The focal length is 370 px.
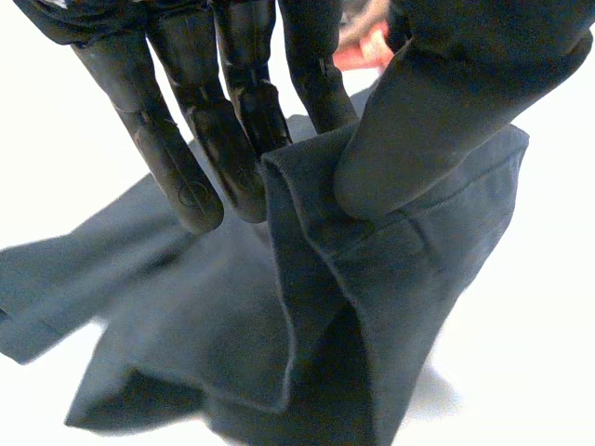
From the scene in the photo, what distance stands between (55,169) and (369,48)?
584 millimetres

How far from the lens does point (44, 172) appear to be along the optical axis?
64.3 cm

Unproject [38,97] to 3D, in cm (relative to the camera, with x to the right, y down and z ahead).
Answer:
(-44.3, -22.0, 61.6)

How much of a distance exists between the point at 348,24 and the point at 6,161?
61.0 cm

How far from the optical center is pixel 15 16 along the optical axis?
58.0 cm

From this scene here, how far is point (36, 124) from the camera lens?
62.3 centimetres

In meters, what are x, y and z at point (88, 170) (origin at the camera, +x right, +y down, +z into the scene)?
(-0.397, -0.106, 0.687)

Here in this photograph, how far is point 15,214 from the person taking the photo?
2.060 feet

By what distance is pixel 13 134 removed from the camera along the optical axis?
0.61 metres

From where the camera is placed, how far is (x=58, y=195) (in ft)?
2.17

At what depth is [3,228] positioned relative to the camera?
62.0cm

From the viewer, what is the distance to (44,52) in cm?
61.0
